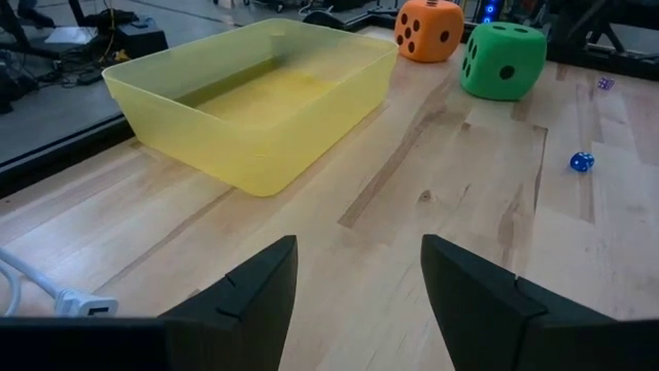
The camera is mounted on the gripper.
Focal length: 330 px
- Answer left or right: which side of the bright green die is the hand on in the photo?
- left
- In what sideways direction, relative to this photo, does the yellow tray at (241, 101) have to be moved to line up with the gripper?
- right
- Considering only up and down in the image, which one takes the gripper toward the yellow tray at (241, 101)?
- up
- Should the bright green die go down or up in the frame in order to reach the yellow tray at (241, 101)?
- down
